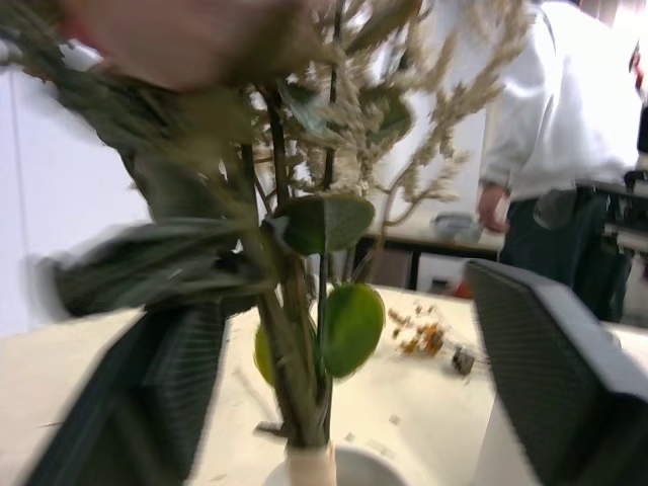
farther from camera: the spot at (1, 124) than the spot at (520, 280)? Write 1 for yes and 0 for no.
1
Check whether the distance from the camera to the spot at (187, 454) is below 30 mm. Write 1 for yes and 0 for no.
0
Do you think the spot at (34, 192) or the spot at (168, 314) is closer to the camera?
spot at (168, 314)
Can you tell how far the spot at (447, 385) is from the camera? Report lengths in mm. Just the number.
494
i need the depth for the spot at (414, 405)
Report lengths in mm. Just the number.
444
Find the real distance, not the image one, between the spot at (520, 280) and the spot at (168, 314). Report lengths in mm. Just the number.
66
